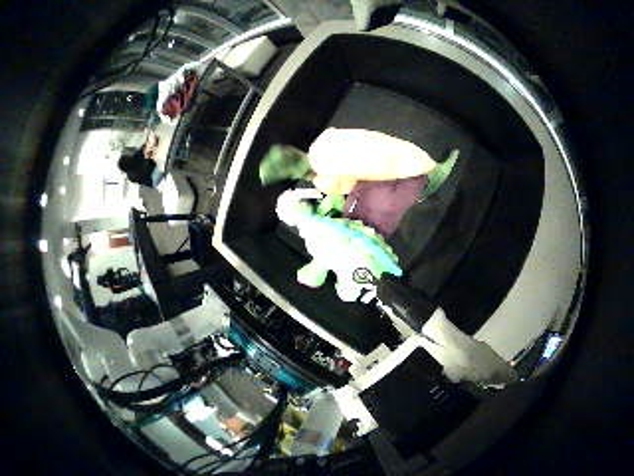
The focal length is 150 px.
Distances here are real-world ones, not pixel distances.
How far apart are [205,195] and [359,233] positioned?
2.050 metres

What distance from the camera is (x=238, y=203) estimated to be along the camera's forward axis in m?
0.222

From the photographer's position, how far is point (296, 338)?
2.241ft

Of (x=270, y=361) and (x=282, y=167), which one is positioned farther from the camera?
(x=270, y=361)

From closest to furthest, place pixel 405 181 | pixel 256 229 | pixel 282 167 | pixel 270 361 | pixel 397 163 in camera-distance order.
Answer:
pixel 397 163 → pixel 405 181 → pixel 282 167 → pixel 256 229 → pixel 270 361

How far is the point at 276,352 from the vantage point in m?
0.338

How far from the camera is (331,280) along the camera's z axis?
0.280 metres

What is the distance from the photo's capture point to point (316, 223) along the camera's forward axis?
19.4cm

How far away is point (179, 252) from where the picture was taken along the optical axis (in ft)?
3.543

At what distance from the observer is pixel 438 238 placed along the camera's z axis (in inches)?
8.50

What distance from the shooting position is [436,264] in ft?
0.722

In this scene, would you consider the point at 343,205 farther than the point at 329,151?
Yes

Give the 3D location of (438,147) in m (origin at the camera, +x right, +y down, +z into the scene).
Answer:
(0.224, -0.157, 0.192)

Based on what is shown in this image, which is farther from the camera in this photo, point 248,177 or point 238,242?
point 238,242

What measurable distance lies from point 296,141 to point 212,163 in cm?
178.4

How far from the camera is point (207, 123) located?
4.793 feet

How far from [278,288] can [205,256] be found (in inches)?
53.58

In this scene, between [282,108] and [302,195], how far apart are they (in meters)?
0.140

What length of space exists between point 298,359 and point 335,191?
0.435m

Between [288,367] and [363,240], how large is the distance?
16.77 inches

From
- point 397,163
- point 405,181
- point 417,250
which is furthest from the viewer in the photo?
point 417,250

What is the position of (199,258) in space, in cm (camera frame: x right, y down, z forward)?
(-109.9, 23.0, 118.7)

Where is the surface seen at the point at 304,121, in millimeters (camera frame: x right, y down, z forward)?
(-19, -198, 223)
